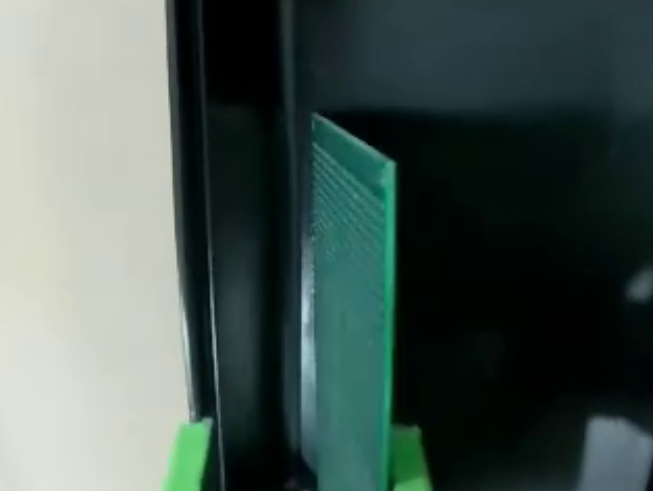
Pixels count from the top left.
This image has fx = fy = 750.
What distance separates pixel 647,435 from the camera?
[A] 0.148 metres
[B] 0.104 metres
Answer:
[A] 0.148 metres
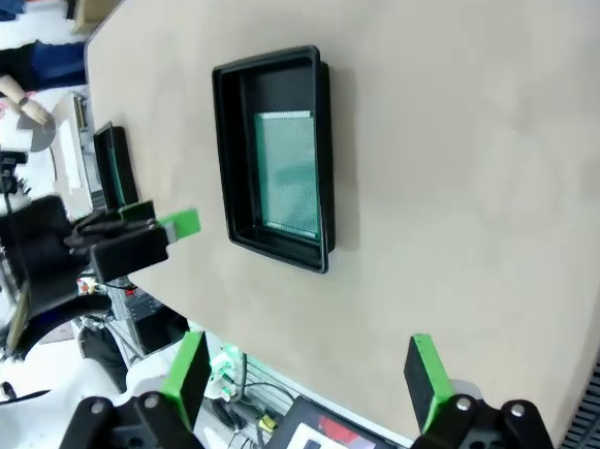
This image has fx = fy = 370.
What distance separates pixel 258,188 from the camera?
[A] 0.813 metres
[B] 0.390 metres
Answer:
[B] 0.390 metres
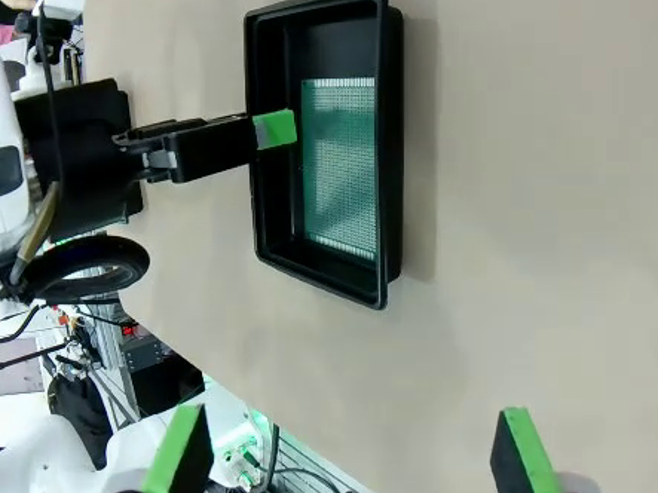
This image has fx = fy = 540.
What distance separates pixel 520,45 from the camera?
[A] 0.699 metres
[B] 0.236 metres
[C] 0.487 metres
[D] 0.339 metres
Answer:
[B] 0.236 metres
